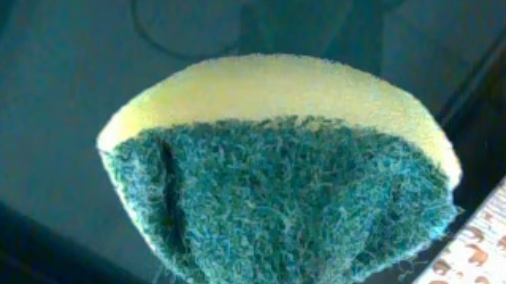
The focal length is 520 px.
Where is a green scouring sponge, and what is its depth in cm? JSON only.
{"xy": [281, 165], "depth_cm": 6.9}
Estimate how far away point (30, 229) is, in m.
0.219
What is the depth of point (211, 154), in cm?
7.0
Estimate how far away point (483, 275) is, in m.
0.214
